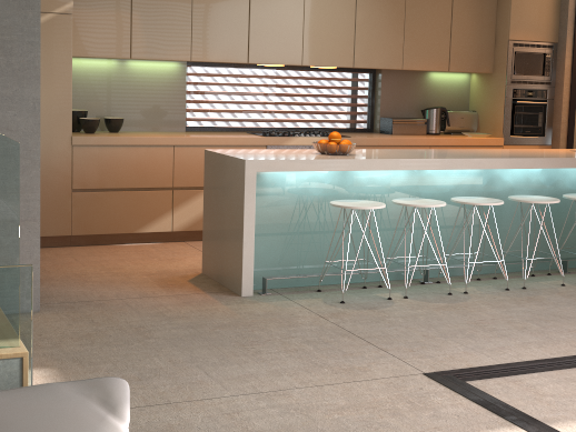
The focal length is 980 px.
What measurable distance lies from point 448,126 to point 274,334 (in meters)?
4.78

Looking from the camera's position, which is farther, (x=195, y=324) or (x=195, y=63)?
(x=195, y=63)

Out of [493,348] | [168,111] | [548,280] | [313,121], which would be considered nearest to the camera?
[493,348]

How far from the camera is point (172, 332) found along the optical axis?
5538 millimetres

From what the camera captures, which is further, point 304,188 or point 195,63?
point 195,63

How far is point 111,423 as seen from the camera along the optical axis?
6.18 feet

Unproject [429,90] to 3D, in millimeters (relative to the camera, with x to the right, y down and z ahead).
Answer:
(1437, -1274, 9877)

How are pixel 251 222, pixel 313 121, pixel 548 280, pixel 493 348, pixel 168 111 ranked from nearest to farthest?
pixel 493 348
pixel 251 222
pixel 548 280
pixel 168 111
pixel 313 121

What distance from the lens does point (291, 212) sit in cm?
669

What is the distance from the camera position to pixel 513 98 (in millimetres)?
9591

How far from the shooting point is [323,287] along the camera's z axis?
681cm

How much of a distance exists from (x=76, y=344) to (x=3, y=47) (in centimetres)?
175

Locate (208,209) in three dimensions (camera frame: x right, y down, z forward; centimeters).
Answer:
(-56, -5, 700)

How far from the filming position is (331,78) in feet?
31.5

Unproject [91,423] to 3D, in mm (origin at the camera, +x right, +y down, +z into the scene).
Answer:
(-366, 388, 1863)

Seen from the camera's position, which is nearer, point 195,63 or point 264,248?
point 264,248

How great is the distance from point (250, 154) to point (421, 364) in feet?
7.36

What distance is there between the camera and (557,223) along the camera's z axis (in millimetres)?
7638

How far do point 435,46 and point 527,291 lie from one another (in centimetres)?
334

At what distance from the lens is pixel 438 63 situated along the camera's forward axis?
30.9 ft

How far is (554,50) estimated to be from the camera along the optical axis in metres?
9.69

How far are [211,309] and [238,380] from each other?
1.41 m

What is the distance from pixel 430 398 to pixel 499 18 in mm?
5934
